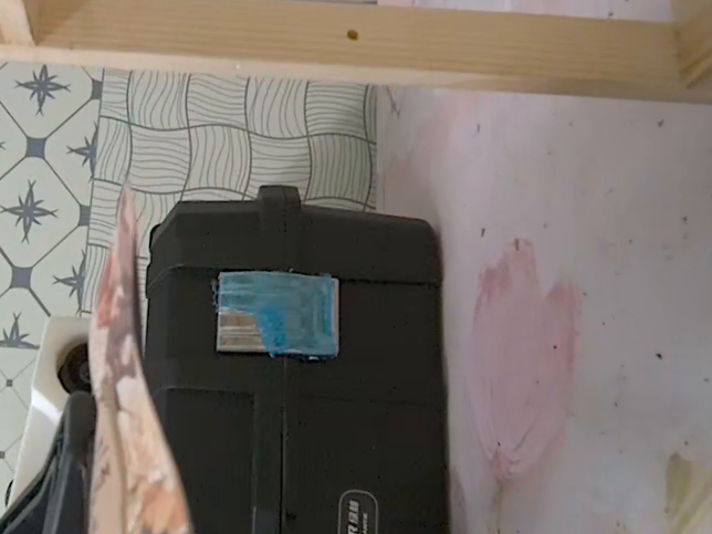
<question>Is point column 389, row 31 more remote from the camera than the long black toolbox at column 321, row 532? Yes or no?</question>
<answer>No.</answer>
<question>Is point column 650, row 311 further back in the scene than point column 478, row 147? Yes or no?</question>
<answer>No.</answer>
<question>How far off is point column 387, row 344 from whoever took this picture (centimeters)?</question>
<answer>About 45.5 cm.</answer>
